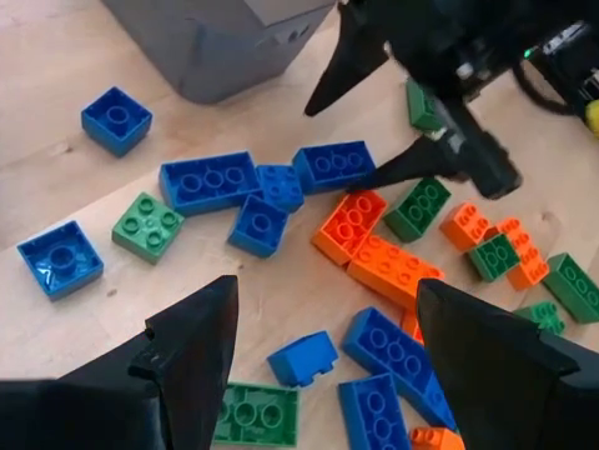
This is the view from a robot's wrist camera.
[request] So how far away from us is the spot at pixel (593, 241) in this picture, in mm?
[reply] approximately 469 mm
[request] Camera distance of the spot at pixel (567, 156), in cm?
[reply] approximately 51.8 cm
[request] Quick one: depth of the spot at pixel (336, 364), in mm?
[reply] approximately 281 mm
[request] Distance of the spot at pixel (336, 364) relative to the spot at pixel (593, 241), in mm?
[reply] approximately 372 mm
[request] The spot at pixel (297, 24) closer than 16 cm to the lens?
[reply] no
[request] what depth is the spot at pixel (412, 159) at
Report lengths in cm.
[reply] approximately 25.8 cm
